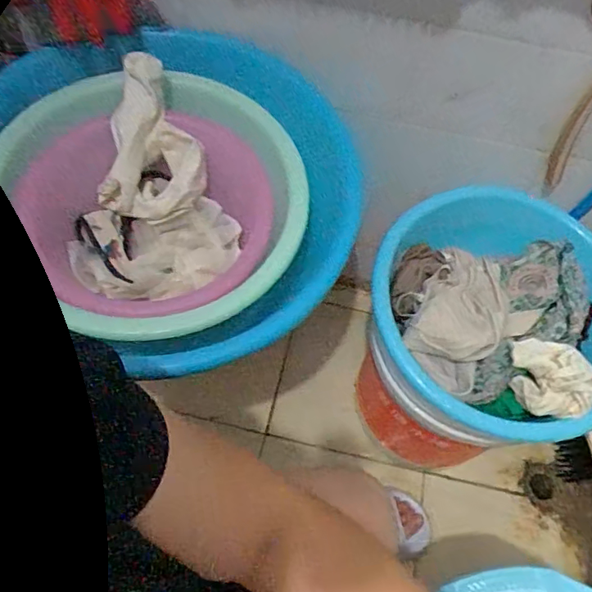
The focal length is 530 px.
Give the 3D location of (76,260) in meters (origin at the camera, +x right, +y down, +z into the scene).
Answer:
(-0.281, -0.045, 0.680)

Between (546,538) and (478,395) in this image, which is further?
(546,538)

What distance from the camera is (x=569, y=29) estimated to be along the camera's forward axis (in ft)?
1.99

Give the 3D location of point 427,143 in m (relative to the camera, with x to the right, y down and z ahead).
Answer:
(0.199, -0.230, 0.800)

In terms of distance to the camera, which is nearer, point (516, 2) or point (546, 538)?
point (516, 2)

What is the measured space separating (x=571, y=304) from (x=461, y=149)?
28.5 centimetres

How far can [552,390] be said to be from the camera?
0.60 metres

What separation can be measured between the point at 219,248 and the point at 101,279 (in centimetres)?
14.7

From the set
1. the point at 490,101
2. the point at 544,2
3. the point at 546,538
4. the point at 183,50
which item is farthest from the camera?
the point at 546,538

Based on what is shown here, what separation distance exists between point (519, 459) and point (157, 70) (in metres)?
0.89

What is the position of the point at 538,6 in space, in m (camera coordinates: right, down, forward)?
(0.269, -0.321, 0.586)

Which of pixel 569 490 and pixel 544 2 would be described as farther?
pixel 569 490

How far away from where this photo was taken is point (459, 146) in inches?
31.20

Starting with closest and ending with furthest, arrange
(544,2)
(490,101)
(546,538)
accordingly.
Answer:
(544,2) < (490,101) < (546,538)

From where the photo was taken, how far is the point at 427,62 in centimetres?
68.0

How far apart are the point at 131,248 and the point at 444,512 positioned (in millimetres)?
709

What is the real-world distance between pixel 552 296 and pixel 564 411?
14.2 cm

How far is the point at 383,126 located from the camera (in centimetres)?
79.3

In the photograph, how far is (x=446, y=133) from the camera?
2.562 ft

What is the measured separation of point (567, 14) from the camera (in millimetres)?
588

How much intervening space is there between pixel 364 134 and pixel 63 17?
43.8 cm

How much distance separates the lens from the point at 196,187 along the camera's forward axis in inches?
26.28

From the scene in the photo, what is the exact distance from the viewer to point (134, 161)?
659 mm
